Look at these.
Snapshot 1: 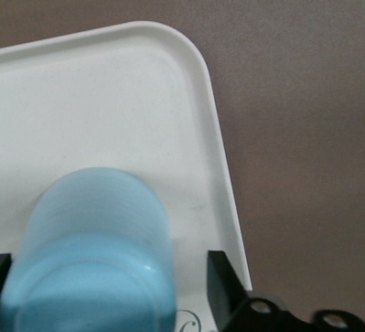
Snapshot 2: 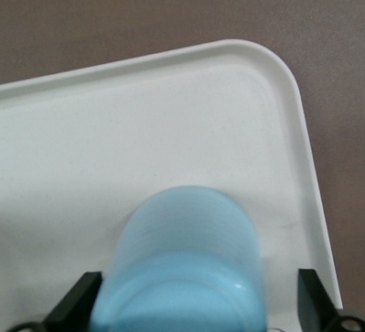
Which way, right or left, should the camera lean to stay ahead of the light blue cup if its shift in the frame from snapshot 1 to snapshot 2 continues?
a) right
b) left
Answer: a) right
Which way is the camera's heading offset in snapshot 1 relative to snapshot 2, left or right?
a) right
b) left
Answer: a) right
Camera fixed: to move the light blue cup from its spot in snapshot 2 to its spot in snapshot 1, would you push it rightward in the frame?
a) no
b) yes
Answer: a) no
